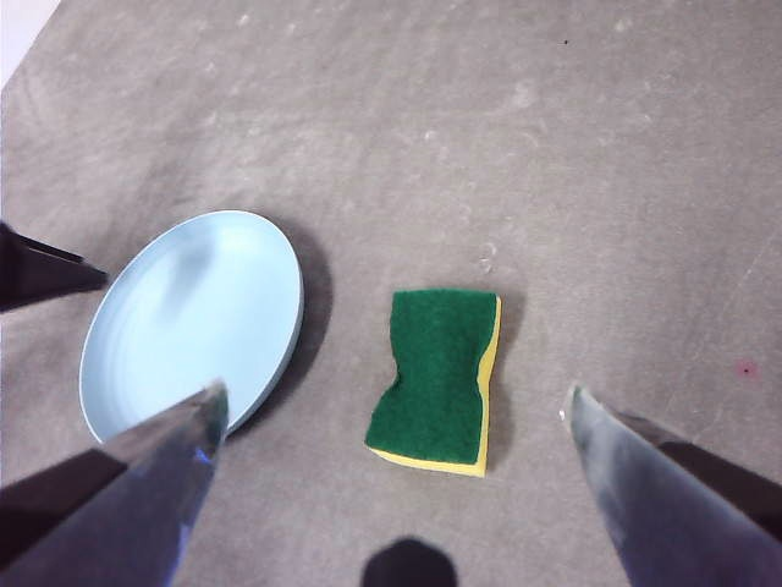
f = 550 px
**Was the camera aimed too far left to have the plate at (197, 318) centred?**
No

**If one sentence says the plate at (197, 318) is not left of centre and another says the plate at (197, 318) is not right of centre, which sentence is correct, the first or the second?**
The second

